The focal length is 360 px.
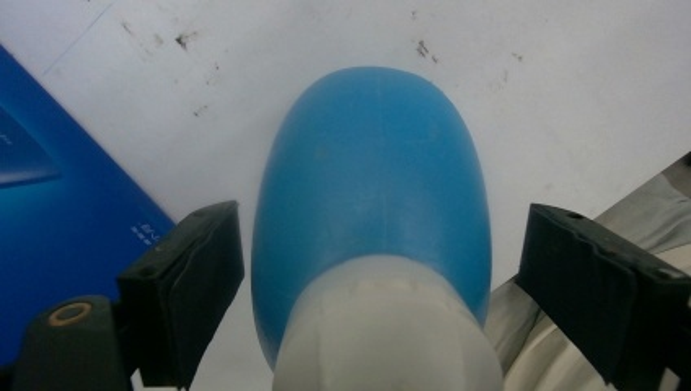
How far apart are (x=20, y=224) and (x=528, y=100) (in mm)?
273

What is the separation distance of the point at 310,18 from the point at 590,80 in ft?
0.587

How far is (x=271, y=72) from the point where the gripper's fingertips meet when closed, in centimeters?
14.4

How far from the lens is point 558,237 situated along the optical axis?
0.086 meters

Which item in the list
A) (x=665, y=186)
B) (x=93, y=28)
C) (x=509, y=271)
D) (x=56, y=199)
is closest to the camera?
(x=56, y=199)

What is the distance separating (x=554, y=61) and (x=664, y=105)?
7.9cm

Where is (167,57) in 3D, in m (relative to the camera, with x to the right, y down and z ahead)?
(-0.109, -0.084, 0.214)

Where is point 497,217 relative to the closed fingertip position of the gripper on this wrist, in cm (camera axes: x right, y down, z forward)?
(9.4, 0.7, 12.7)

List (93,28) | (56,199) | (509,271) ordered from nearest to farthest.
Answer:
1. (56,199)
2. (93,28)
3. (509,271)

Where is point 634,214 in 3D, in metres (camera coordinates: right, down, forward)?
(0.295, 0.019, 0.358)

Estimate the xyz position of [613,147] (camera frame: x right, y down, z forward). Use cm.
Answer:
(17.6, -3.2, 23.1)

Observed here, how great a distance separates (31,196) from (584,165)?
1.018 feet

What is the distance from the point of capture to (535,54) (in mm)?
217

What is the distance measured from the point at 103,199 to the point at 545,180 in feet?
0.893

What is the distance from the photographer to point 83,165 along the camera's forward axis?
0.199 metres

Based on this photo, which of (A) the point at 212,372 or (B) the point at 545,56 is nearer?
(B) the point at 545,56

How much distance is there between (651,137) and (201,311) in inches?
11.21

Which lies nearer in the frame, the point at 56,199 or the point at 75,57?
the point at 56,199

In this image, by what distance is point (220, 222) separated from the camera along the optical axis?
0.088m

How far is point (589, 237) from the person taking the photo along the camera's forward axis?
78 millimetres

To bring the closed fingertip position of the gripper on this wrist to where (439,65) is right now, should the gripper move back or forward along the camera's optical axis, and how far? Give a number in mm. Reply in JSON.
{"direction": "forward", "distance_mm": 104}

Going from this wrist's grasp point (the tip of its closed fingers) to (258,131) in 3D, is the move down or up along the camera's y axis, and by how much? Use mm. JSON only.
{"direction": "up", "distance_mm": 49}

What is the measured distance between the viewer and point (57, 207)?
0.167 metres

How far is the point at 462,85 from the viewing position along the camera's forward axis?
0.221 m

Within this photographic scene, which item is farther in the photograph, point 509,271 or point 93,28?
point 509,271

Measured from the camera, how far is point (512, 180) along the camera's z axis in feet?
0.771

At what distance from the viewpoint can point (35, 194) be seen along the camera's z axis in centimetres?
16.1
